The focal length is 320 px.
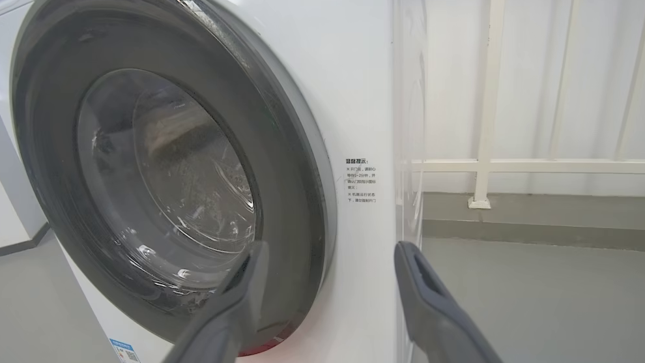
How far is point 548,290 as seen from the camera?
75.6 cm

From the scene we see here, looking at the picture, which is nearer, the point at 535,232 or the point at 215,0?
the point at 215,0

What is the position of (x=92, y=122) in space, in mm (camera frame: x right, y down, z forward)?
(-300, -76, 410)

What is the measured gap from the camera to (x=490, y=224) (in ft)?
3.049

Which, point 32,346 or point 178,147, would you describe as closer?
point 178,147

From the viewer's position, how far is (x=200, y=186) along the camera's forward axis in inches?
16.68

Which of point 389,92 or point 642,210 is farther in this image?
point 642,210

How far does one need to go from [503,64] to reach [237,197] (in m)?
0.851

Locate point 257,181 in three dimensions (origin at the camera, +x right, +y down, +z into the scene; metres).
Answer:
(-0.063, 0.001, 0.306)

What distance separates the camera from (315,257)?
301 millimetres

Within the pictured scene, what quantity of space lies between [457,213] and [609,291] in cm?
40.6

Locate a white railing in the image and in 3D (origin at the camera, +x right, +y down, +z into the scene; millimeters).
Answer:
(490, 81), at (429, -254, 822)

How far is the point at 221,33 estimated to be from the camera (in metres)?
0.262

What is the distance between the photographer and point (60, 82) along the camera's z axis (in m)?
0.358

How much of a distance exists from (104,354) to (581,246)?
127.7 cm

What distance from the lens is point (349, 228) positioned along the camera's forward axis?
321 millimetres

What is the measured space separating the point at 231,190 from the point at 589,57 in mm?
975

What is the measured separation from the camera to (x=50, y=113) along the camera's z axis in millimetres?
386
